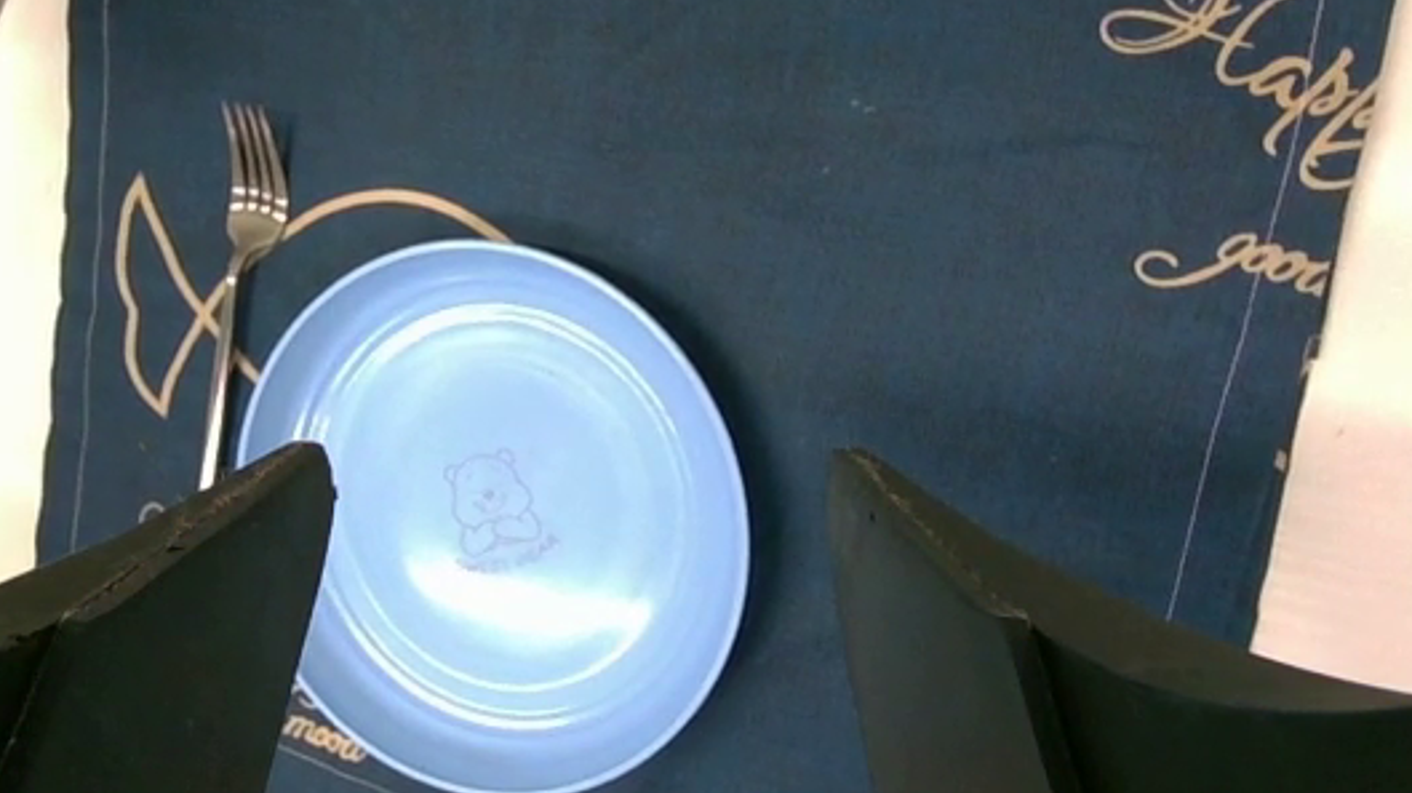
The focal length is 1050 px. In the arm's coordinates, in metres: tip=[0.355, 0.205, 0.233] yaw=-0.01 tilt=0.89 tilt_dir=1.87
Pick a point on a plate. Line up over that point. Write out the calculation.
Plate: pixel (497, 516)
Going straight down, the gripper lands at: (823, 369)
Offset right in the picture ≈ -0.119 m
Offset up in the picture ≈ -0.058 m
Picture right, in the arm's axes = (cos(yaw), sin(yaw)) = (cos(-0.01), sin(-0.01)) = (1.000, -0.010)
Picture up, in the arm's axes = (-sin(yaw), cos(yaw)) = (0.010, 1.000)
Move = offset right × picture right + offset up × picture up = -0.119 × (1.000, -0.010) + (-0.058) × (0.010, 1.000) = (-0.120, -0.057) m
Goal = tip + move = (0.355, 0.205) + (-0.120, -0.057) = (0.235, 0.148) m
Distance to move = √((-0.120)² + (-0.057)²) = 0.133 m
Lined up to begin with (within 0.02 m)? 0.133 ≥ 0.02, so no
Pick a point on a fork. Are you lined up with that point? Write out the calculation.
Fork: pixel (238, 262)
Going straight down, the gripper lands at: (823, 369)
Offset right in the picture ≈ -0.232 m
Offset up in the picture ≈ 0.037 m
Picture right, in the arm's axes = (cos(yaw), sin(yaw)) = (cos(-0.01), sin(-0.01)) = (1.000, -0.010)
Picture up, in the arm's axes = (-sin(yaw), cos(yaw)) = (0.010, 1.000)
Move = offset right × picture right + offset up × picture up = -0.232 × (1.000, -0.010) + 0.037 × (0.010, 1.000) = (-0.232, 0.039) m
Goal = tip + move = (0.355, 0.205) + (-0.232, 0.039) = (0.123, 0.244) m
Distance to move = √((-0.232)² + 0.039²) = 0.235 m
Lined up (within 0.02 m)? 0.235 ≥ 0.02, so no
